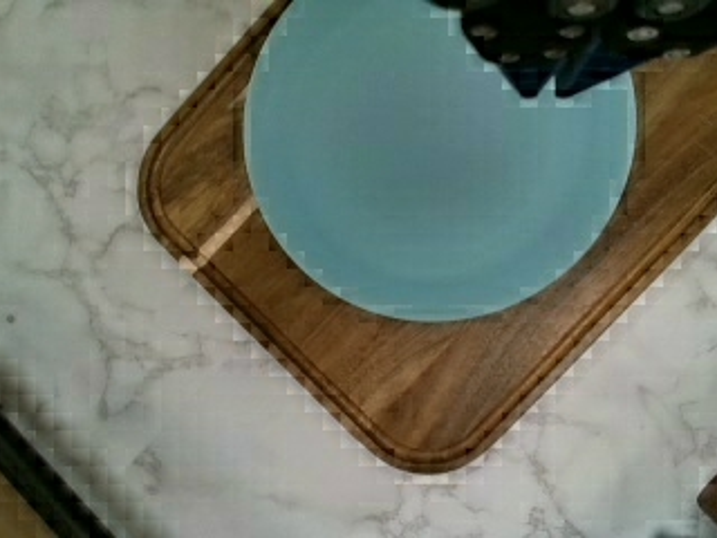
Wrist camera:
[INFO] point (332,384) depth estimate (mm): 473
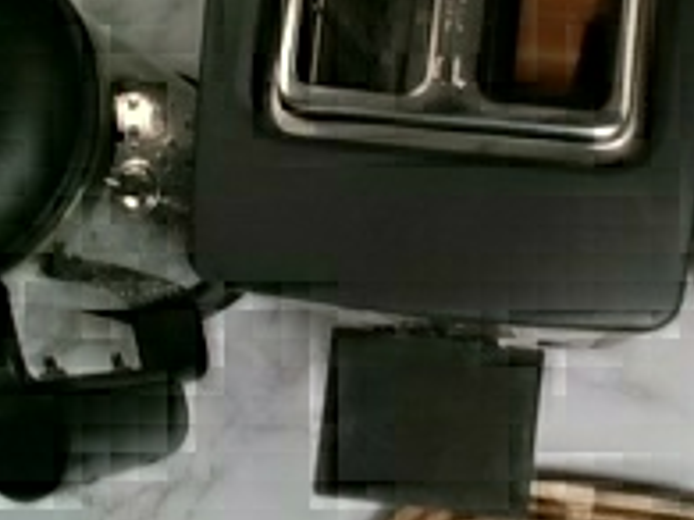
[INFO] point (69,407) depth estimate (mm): 311
